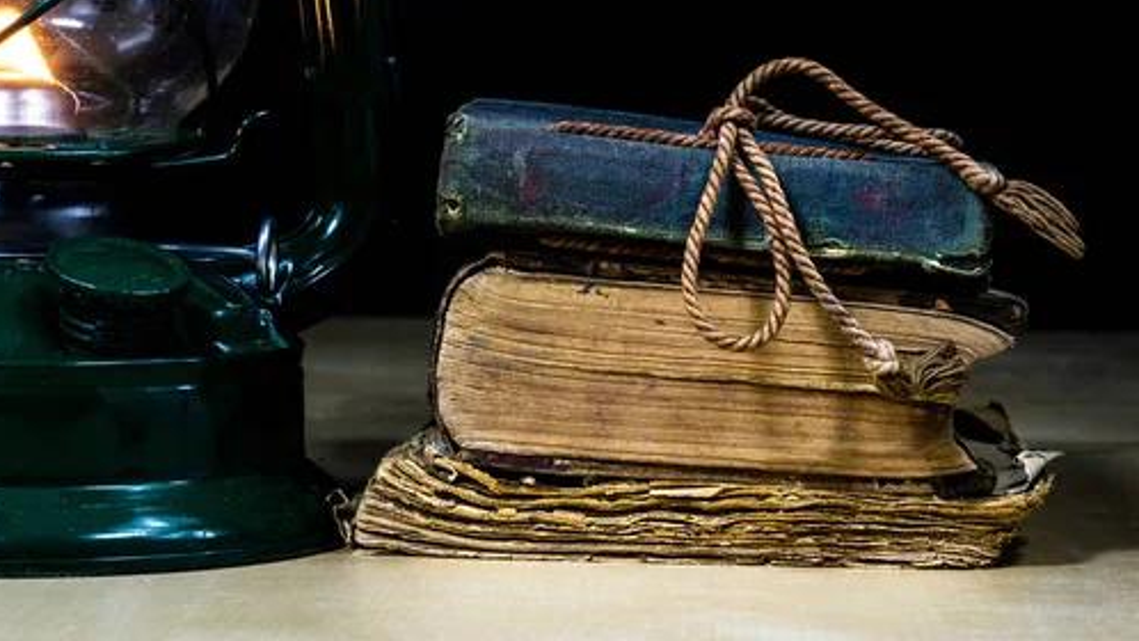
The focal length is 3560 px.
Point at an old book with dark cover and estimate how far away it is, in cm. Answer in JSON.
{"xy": [687, 390], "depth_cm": 88.3}
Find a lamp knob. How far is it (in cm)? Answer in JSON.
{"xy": [117, 291], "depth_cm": 87.6}
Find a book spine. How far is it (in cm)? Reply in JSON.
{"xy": [668, 188], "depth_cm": 87.6}
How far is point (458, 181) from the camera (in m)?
0.875
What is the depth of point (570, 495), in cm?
88.3
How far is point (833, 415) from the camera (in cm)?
88.5
